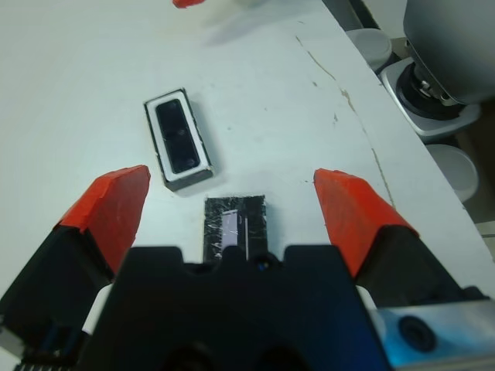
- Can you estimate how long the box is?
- Around 11 cm
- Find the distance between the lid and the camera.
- Around 22 cm
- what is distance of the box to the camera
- Around 24 cm
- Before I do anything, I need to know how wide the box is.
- Around 5 cm
